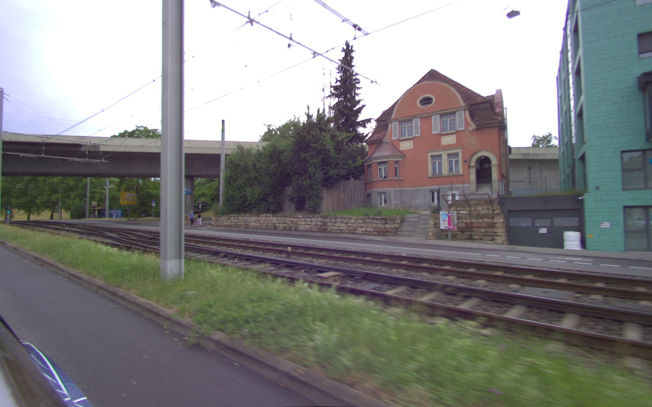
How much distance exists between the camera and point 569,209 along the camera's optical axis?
20279 millimetres

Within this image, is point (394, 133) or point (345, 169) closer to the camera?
point (345, 169)

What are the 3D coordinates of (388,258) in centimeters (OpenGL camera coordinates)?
(214, -172, -1068)

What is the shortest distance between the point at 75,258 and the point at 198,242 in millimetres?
7136

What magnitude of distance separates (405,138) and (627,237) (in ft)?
52.2

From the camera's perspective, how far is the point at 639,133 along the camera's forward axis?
58.7ft

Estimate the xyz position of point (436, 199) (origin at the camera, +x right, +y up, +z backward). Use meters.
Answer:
(9.39, 0.25, -27.66)

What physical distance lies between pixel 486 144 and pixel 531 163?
108 feet

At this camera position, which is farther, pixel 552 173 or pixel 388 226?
pixel 552 173

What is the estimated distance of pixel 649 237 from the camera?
58.7 ft

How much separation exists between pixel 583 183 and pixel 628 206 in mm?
4826

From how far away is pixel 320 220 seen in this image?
1043 inches

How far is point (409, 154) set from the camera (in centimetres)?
2876

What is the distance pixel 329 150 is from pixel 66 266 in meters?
20.5

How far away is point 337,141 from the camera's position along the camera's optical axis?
27.9m

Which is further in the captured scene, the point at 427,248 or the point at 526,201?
the point at 526,201

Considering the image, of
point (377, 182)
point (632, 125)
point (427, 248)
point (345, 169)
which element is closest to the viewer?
point (427, 248)

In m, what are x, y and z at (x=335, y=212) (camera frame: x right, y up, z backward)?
(1.10, -0.74, -25.65)

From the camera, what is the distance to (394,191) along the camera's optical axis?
94.1 feet

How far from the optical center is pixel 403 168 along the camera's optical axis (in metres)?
29.0

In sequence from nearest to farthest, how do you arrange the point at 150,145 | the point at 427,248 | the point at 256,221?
the point at 427,248 → the point at 256,221 → the point at 150,145

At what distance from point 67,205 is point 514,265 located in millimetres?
88177

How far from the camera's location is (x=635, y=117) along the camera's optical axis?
708 inches
